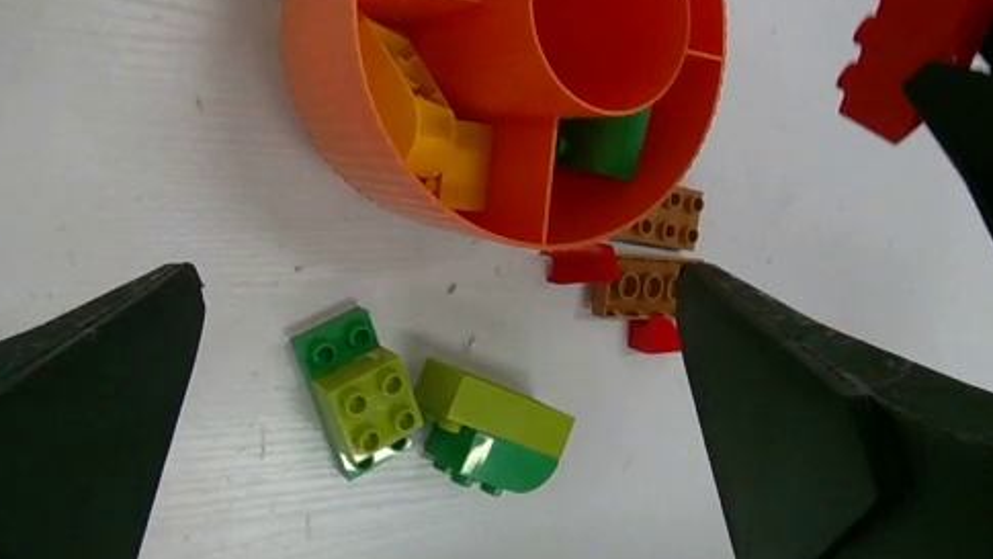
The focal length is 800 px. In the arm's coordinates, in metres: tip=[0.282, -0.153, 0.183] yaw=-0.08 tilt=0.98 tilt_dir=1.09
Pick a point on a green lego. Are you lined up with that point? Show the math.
Green lego: at (484, 459)
Spot straight below the gripper: (218, 233)
Gap right in the image: about 0.100 m
Gap up in the image: about -0.096 m
Image right, in the arm's axes = (cos(yaw), sin(yaw)) = (cos(-0.08), sin(-0.08)) = (0.997, -0.080)
Image up, in the arm's axes = (-sin(yaw), cos(yaw)) = (0.080, 0.997)
Move = gap right * image right + gap up * image up = 0.100 * (0.997, -0.080) + (-0.096) * (0.080, 0.997) = (0.092, -0.104) m
Goal = tip + move = (0.282, -0.153) + (0.092, -0.104) = (0.374, -0.257) m
Length of the move = sqrt(0.092^2 + (-0.104)^2) = 0.139 m
Lined up (within 0.02 m)? 0.139 >= 0.02, so no
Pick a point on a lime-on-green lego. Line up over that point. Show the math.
Lime-on-green lego: at (455, 398)
Spot straight below the gripper: (218, 233)
Gap right in the image: about 0.087 m
Gap up in the image: about -0.068 m
Image right, in the arm's axes = (cos(yaw), sin(yaw)) = (cos(-0.08), sin(-0.08)) = (0.997, -0.080)
Image up, in the arm's axes = (-sin(yaw), cos(yaw)) = (0.080, 0.997)
Move = gap right * image right + gap up * image up = 0.087 * (0.997, -0.080) + (-0.068) * (0.080, 0.997) = (0.081, -0.075) m
Goal = tip + move = (0.282, -0.153) + (0.081, -0.075) = (0.363, -0.228) m
Length of the move = sqrt(0.081^2 + (-0.075)^2) = 0.110 m
Lined up before moving (within 0.02 m)? 0.110 >= 0.02, so no
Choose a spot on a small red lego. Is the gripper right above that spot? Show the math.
Small red lego: at (578, 265)
Spot straight below the gripper: (218, 233)
Gap right in the image: about 0.158 m
Gap up in the image: about -0.020 m
Image right, in the arm's axes = (cos(yaw), sin(yaw)) = (cos(-0.08), sin(-0.08)) = (0.997, -0.080)
Image up, in the arm's axes = (-sin(yaw), cos(yaw)) = (0.080, 0.997)
Move = gap right * image right + gap up * image up = 0.158 * (0.997, -0.080) + (-0.020) * (0.080, 0.997) = (0.156, -0.033) m
Goal = tip + move = (0.282, -0.153) + (0.156, -0.033) = (0.438, -0.186) m
Length of the move = sqrt(0.156^2 + (-0.033)^2) = 0.159 m
Lined up (within 0.02 m)? 0.159 >= 0.02, so no
